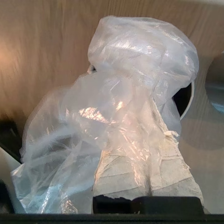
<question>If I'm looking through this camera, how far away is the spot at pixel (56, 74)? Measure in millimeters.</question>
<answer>It's about 681 millimeters away.</answer>
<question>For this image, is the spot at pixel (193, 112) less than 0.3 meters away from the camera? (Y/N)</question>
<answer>N</answer>
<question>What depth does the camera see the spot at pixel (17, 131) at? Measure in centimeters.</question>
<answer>The camera is 72.3 centimeters from the spot at pixel (17, 131).</answer>
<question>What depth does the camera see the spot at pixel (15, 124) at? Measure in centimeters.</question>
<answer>73.0 centimeters.</answer>
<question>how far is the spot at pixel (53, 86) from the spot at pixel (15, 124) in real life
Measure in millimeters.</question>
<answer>Somewhere around 201 millimeters.</answer>
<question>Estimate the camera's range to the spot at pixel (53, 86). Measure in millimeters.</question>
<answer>The depth is 688 millimeters.</answer>
